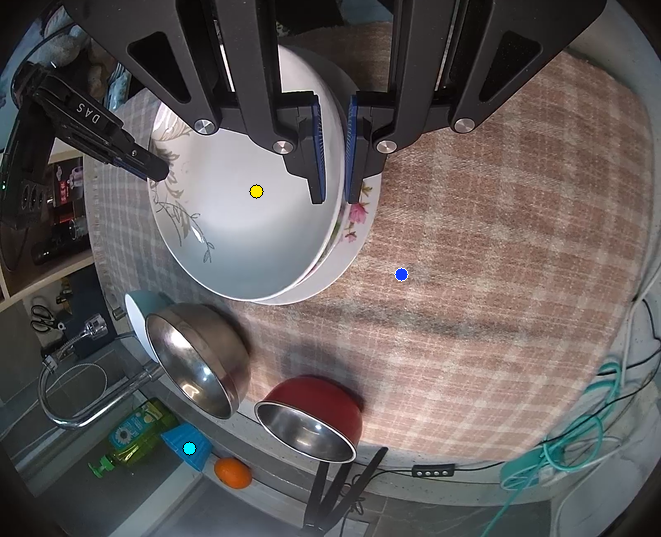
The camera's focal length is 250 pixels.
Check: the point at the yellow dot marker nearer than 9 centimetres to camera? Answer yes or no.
No.
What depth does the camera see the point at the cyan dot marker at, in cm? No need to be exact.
33
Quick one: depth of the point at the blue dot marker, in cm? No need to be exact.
18
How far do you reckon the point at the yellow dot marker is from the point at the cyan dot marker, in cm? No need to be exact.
49
